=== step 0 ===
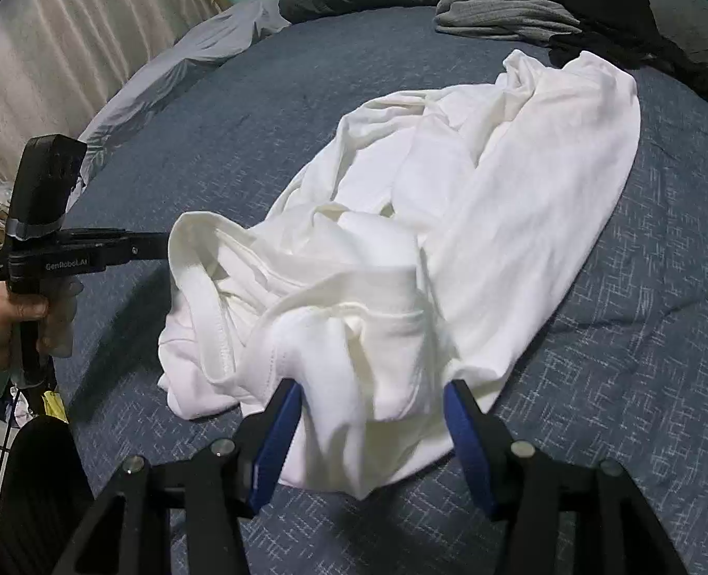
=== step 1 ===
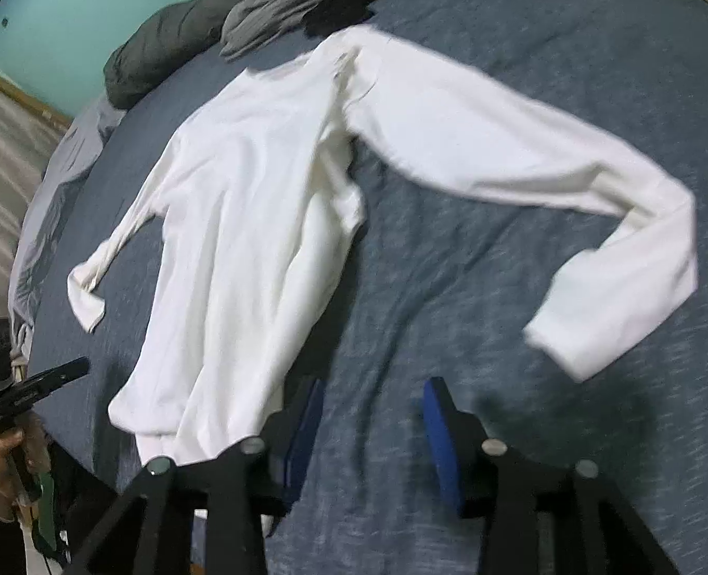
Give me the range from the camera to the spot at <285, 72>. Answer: approx. 39.7 cm
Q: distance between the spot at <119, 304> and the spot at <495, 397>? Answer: approx. 47.6 cm
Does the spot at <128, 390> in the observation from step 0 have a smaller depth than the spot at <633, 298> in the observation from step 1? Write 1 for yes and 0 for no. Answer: 0
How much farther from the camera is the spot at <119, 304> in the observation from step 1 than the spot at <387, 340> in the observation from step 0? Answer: 24.8 cm
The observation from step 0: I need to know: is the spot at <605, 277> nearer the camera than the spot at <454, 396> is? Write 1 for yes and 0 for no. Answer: 0
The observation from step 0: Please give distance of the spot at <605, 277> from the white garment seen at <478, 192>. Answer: approx. 10.2 cm
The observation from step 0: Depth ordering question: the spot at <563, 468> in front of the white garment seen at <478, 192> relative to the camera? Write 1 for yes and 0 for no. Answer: 1
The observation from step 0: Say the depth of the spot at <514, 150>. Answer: approx. 18.8 cm
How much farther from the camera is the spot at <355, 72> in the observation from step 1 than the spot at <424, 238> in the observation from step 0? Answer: 14.1 cm
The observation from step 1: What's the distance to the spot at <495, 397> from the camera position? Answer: approx. 16.6 cm
